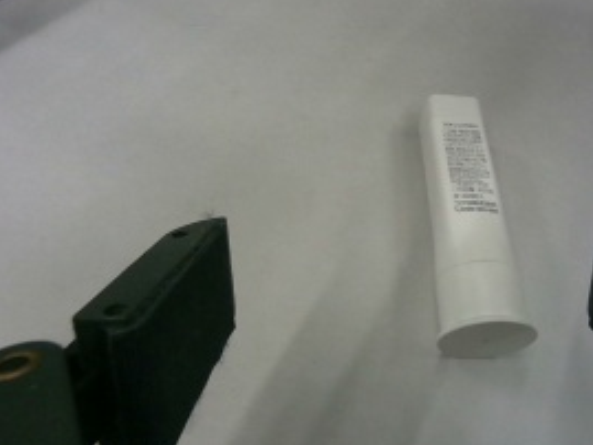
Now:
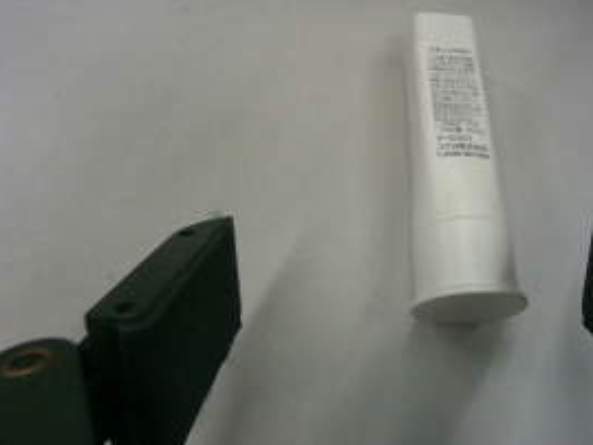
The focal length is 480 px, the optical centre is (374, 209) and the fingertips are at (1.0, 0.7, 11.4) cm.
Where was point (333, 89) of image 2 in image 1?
[360, 157]
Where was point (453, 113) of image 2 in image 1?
[465, 176]
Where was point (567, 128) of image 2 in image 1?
[562, 189]
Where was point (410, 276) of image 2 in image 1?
[435, 315]
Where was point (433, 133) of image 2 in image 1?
[450, 192]
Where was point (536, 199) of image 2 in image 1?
[539, 249]
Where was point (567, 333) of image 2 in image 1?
[574, 363]
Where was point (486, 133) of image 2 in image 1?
[494, 192]
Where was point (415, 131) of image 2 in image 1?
[433, 191]
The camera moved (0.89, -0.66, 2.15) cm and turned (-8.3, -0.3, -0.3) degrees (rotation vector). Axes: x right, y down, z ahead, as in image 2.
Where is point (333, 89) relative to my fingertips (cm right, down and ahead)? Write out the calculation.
Same point in image 1: (360, 157)
Lens distortion: small
Corrected for the turn = (360, 157) rotated by (8.3, 0.3, 0.3) degrees = (363, 85)
Shift in x = 363 - 333 = 30 px
Pixels from centre = 363 - 374 = -11 px
Depth = (focal length * move right - pixels from centre * move ahead) / shift = (480 * 0.89 - (-11) * 2.15) / 30 = (427.2 - (-23.65)) / 30 = 450.85 / 30 = 15.0 cm
Right of the camera = (x - centre x) * depth / focal length = (333 - 374) * 15.0 / 480 = -1.3 cm
Down from the camera = (y - centre y) * depth / focal length = (89 - 209) * 15.0 / 480 = -3.8 cm
From the fingertips = (right, down, depth) - fingertips = (-1.3, -3.8, 15.0) - (1.0, 0.7, 11.4) = (-2.3, -4.5, 3.6) cm
Between the fingers? no
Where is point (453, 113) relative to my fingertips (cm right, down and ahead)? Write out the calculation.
Same point in image 1: (465, 176)
Lens distortion: small
Corrected for the turn = (465, 176) rotated by (8.3, 0.3, 0.3) degrees = (470, 105)
Shift in x = 470 - 453 = 17 px
Pixels from centre = 470 - 374 = 96 px
Depth = (focal length * move right - pixels from centre * move ahead) / shift = (480 * 0.89 - 96 * 2.15) / 17 = (427.2 - 206.4) / 17 = 220.8 / 17 = 13.0 cm
Right of the camera = (x - centre x) * depth / focal length = (453 - 374) * 13.0 / 480 = 2.1 cm
Down from the camera = (y - centre y) * depth / focal length = (113 - 209) * 13.0 / 480 = -2.6 cm
From the fingertips = (right, down, depth) - fingertips = (2.1, -2.6, 13.0) - (1.0, 0.7, 11.4) = (1.1, -3.3, 1.6) cm
Between the fingers? no
